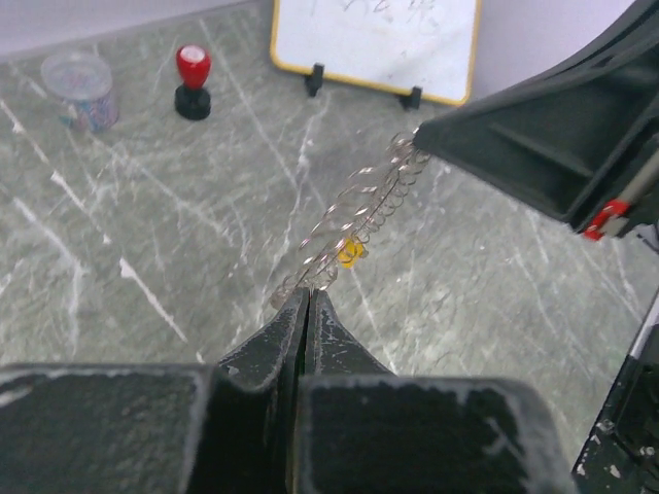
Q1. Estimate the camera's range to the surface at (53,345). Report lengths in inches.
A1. 12.5 inches

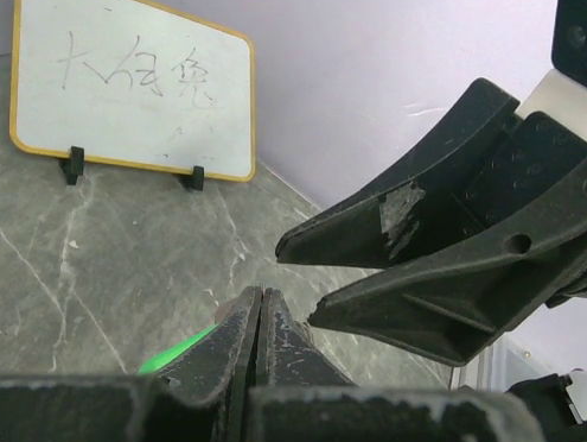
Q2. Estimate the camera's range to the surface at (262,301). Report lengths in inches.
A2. 4.9 inches

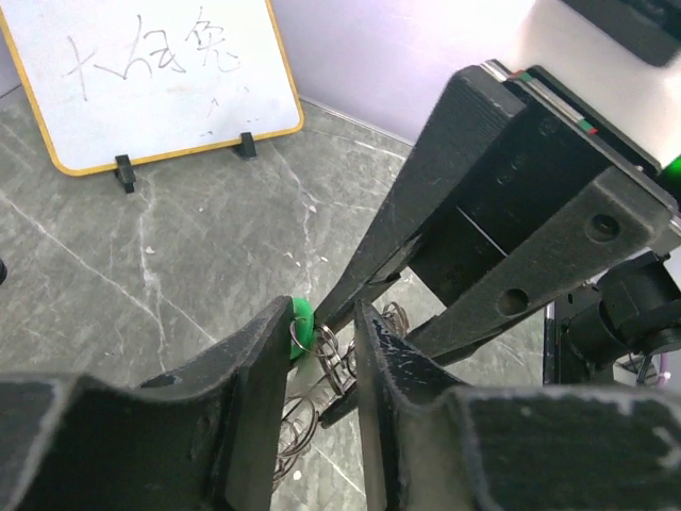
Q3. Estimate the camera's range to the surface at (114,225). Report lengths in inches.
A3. 17.4 inches

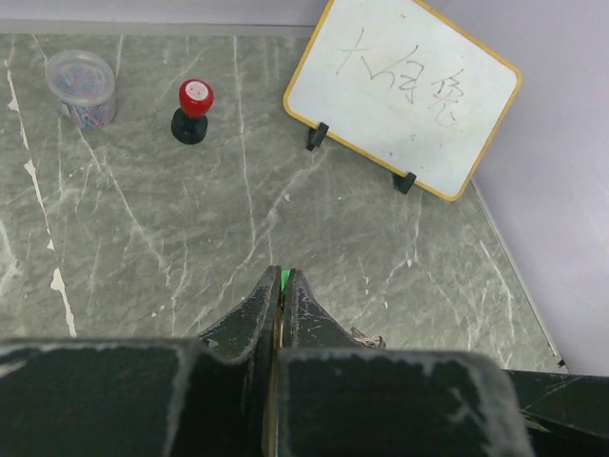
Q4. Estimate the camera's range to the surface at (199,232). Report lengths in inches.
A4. 16.4 inches

